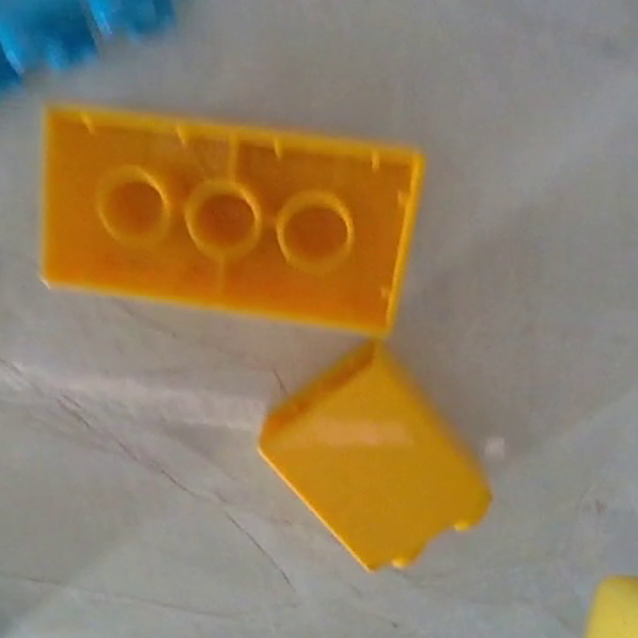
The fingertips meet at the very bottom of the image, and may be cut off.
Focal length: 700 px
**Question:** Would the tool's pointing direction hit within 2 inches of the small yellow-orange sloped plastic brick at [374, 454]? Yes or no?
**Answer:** Yes.

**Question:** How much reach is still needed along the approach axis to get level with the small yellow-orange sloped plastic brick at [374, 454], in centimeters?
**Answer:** 4.8 centimeters.

